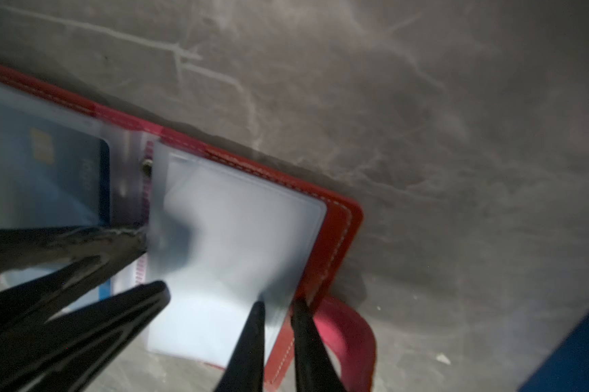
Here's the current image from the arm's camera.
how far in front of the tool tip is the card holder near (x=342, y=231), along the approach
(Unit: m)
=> 0.005 metres
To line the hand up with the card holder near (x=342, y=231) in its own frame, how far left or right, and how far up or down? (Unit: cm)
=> Right 2.5 centimetres; up 3.6 centimetres
